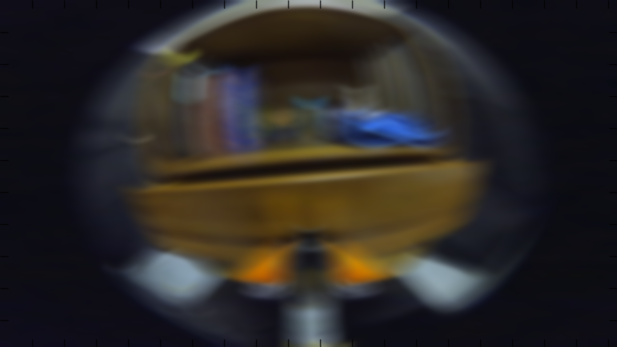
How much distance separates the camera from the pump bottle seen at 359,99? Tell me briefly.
Roughly 41.3 centimeters from the viewpoint.
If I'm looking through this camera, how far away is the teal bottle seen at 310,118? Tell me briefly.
42.3 centimeters, roughly.
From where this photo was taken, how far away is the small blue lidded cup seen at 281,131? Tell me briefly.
40.7 centimeters.
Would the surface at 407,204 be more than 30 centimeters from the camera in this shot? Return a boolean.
False
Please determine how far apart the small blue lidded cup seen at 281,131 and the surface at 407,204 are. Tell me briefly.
I'd say 36.0 centimeters.
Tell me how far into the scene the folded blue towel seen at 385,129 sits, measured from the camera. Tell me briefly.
23.2 centimeters, roughly.
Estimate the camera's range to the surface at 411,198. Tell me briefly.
It's roughly 14.2 centimeters from the lens.
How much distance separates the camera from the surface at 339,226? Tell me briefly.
Close to 14.5 centimeters.
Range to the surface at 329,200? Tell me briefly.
13.6 centimeters or so.
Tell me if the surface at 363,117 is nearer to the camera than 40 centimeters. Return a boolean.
True
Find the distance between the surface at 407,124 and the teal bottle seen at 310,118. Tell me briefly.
It's about 26.7 centimeters.
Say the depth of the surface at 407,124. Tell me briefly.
Around 23.8 centimeters.
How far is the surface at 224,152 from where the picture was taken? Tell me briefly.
I'd estimate 36.1 centimeters.
